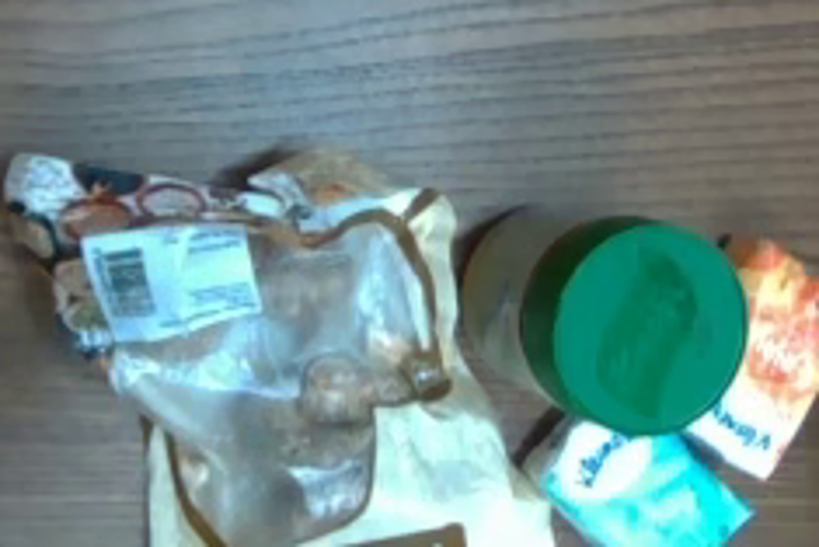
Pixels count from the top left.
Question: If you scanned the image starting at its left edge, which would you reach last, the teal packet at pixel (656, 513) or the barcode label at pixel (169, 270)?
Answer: the teal packet

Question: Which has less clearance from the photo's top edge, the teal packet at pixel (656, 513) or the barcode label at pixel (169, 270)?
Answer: the barcode label

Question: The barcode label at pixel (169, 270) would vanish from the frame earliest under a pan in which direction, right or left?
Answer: right

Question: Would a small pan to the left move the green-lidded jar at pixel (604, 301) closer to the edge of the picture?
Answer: yes

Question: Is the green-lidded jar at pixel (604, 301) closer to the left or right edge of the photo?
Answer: right

